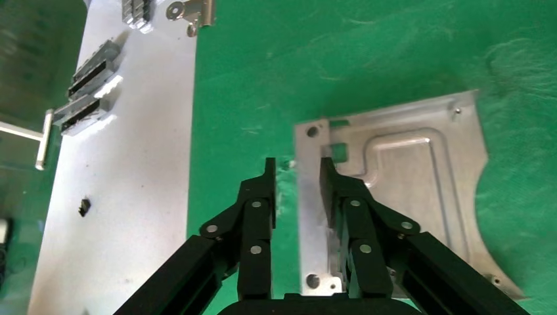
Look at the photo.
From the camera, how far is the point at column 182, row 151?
Maybe 45 centimeters.
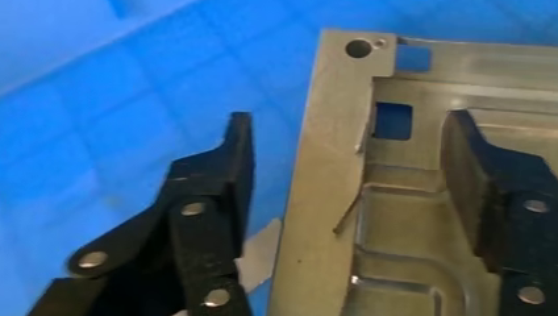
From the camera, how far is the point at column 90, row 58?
Maybe 29 centimeters.
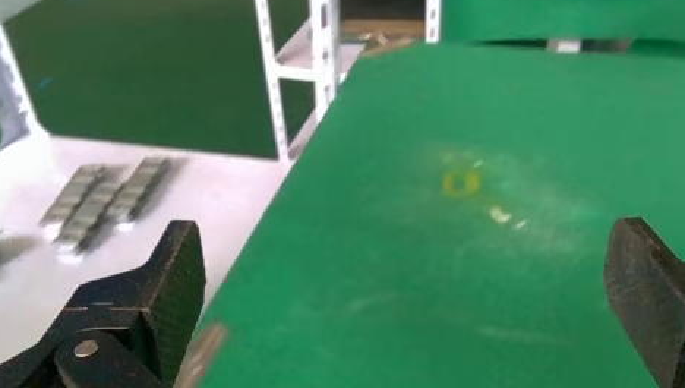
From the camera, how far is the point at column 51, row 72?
Maybe 248 centimeters.
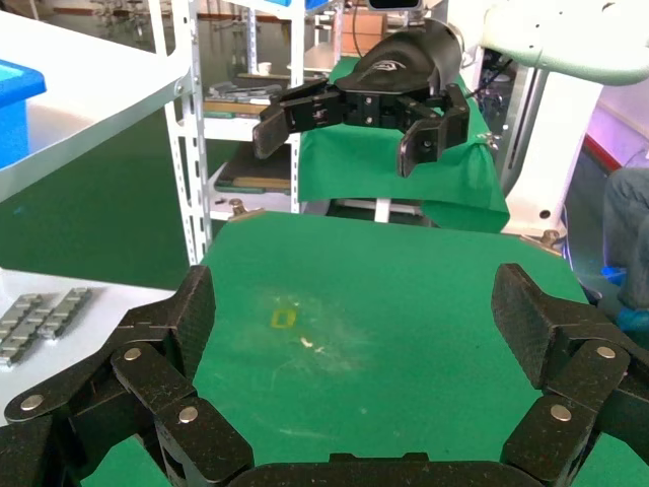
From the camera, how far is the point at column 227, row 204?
Maybe 180 centimeters.
